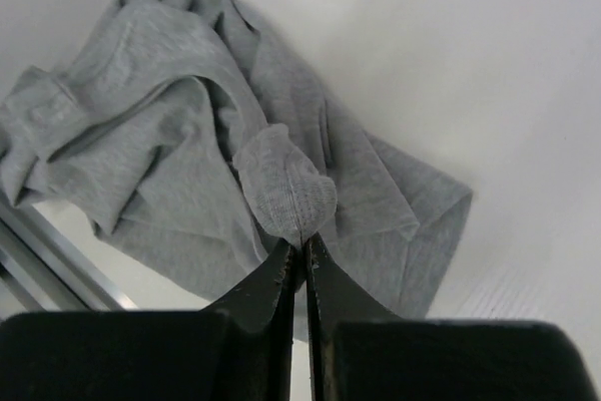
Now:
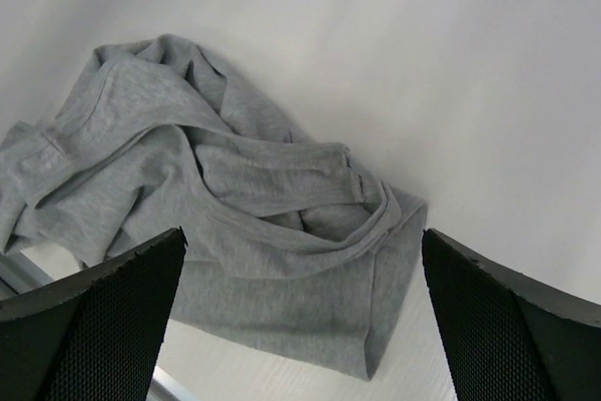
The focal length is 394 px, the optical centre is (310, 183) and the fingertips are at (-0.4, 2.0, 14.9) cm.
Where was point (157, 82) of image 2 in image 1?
[182, 32]
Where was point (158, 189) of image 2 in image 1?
[176, 150]
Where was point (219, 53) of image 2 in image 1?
[254, 6]
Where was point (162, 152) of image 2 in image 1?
[183, 110]
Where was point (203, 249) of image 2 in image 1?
[215, 223]
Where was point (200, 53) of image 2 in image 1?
[232, 4]
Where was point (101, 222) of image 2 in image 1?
[115, 182]
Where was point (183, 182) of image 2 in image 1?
[201, 144]
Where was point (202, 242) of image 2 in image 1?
[214, 215]
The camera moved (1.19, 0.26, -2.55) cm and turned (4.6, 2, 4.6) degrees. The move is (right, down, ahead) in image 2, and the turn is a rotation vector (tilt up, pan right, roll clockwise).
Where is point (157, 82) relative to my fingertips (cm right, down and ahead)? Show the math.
In image 1: (182, 32)
Lens distortion: small
Corrected for the turn = (182, 32) rotated by (-4.6, -2, -4.6) degrees = (160, 77)
Parallax in y = 77 − 82 = -5 px, too small to triangulate
Depth ≈ 28.2 cm
Right of the camera = (x − centre x) × depth ÷ focal length = (157 − 310) × 28.2 ÷ 394 = -11.0 cm
Down from the camera = (y − centre y) × depth ÷ focal length = (82 − 183) × 28.2 ÷ 394 = -7.2 cm
Offset = (right, down, depth) − fingertips = (-11.0, -7.2, 28.2) − (-0.4, 2.0, 14.9) = (-10.6, -9.2, 13.3) cm
Would the fingertips close on that exact spot? no
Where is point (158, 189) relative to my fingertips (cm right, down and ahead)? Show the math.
In image 1: (176, 150)
Lens distortion: small
Corrected for the turn = (176, 150) rotated by (-4.6, -2, -4.6) degrees = (160, 193)
Parallax in y = 193 − 189 = 4 px, too small to triangulate
Depth ≈ 27.4 cm
Right of the camera = (x − centre x) × depth ÷ focal length = (158 − 310) × 27.4 ÷ 394 = -10.6 cm
Down from the camera = (y − centre y) × depth ÷ focal length = (189 − 183) × 27.4 ÷ 394 = 0.4 cm
Offset = (right, down, depth) − fingertips = (-10.6, 0.4, 27.4) − (-0.4, 2.0, 14.9) = (-10.2, -1.6, 12.5) cm
Would the fingertips close on that exact spot? no
